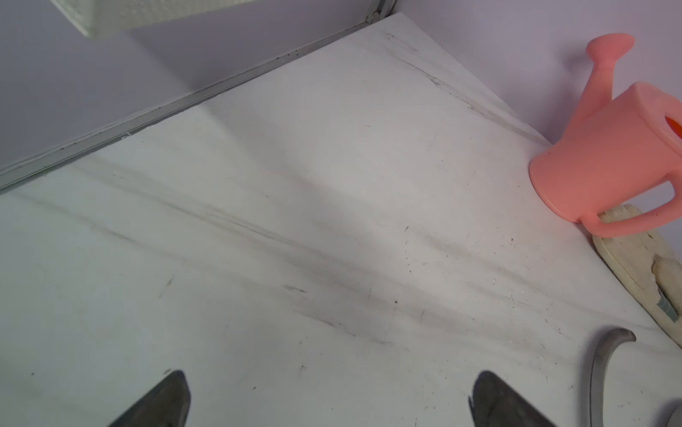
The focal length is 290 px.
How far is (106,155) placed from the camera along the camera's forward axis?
20.8 centimetres

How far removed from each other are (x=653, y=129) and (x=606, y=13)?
0.186 metres

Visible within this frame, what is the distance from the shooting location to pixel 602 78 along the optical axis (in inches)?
13.70

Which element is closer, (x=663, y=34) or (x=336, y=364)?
(x=336, y=364)

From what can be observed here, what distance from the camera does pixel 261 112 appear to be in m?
0.278

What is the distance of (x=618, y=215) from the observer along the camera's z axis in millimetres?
370

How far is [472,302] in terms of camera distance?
10.11 inches

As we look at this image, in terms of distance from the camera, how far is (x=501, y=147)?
391 mm

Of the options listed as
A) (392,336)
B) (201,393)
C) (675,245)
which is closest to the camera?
(201,393)

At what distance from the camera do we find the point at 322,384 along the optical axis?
0.185m

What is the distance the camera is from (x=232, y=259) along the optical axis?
20.4cm

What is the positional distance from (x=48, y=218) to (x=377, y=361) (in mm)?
232

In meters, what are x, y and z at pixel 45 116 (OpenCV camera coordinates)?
(-0.212, -0.065, 0.205)

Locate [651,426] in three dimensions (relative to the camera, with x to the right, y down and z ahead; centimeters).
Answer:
(27.9, 17.9, 25.7)

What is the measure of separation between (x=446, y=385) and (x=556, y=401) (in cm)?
10.7

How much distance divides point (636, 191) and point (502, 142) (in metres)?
0.146

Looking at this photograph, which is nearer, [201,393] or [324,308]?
[201,393]

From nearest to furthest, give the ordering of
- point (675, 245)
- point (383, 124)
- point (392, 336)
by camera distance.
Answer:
point (392, 336)
point (383, 124)
point (675, 245)

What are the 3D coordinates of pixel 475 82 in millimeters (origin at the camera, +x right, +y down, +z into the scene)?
(205, -187, 452)

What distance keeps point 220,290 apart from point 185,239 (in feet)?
0.140

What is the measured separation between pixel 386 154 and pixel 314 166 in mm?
85

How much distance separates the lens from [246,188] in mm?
235

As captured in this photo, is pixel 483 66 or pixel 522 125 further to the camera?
pixel 483 66
